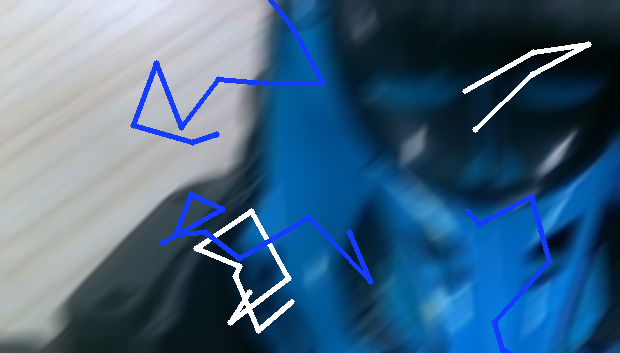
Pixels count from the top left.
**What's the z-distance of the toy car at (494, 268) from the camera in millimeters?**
74 mm

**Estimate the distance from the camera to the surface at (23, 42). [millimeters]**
142 mm

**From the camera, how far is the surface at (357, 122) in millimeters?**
83 mm

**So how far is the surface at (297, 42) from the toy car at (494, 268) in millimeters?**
38 mm

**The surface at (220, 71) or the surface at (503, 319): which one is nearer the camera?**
the surface at (503, 319)

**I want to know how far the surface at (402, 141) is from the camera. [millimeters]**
81 mm

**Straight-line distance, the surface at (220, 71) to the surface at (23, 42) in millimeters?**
39 mm

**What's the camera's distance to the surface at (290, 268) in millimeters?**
78 mm

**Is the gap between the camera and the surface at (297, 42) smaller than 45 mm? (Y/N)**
N

